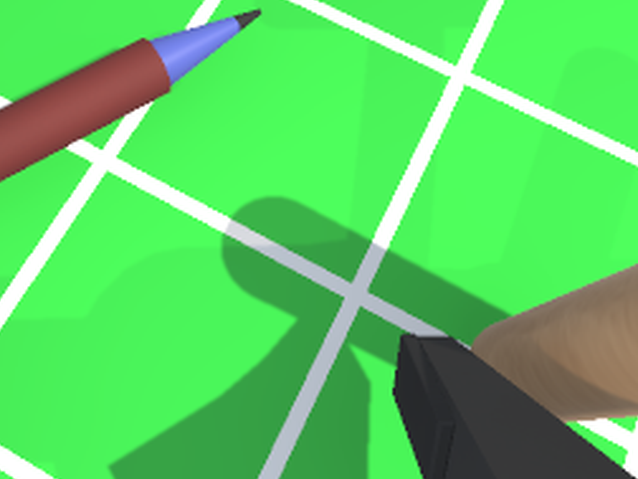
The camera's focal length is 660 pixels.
Q1. Depth estimate for point x=160, y=110, please. Round it.
A1. 5 inches

Q2. Depth estimate for point x=89, y=100, please. Round it.
A2. 5 inches

Q3. Depth estimate for point x=100, y=92, please. Round it.
A3. 5 inches

Q4. Depth estimate for point x=102, y=204, please. Round it.
A4. 5 inches

Q5. Depth estimate for point x=429, y=125, please. Round it.
A5. 6 inches

Q6. Depth estimate for point x=72, y=138, please. Round it.
A6. 5 inches

Q7. What's the camera's distance to point x=236, y=302? Round it.
A7. 5 inches

